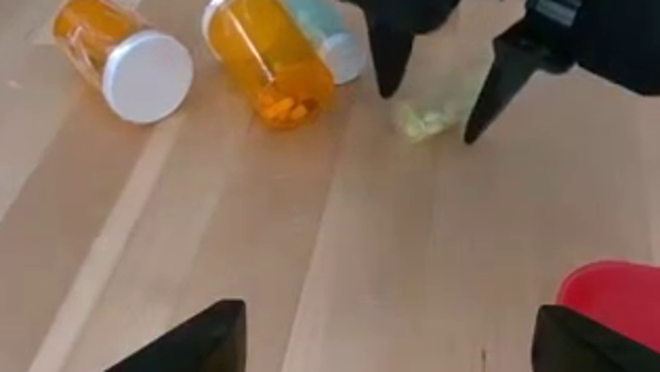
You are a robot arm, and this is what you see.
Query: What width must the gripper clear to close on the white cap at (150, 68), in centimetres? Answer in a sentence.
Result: From the image, the width of the white cap at (150, 68) is estimated at 4.4 centimetres.
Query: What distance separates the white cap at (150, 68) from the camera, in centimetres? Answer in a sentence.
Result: Along the camera's viewing axis, the white cap at (150, 68) is 32.5 centimetres out.
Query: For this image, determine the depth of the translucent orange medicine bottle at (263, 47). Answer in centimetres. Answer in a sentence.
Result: The camera sees the translucent orange medicine bottle at (263, 47) at a depth of 33.0 centimetres.
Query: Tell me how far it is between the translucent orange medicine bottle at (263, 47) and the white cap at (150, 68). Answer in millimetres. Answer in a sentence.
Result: Between the translucent orange medicine bottle at (263, 47) and the white cap at (150, 68), the distance is 55 millimetres.
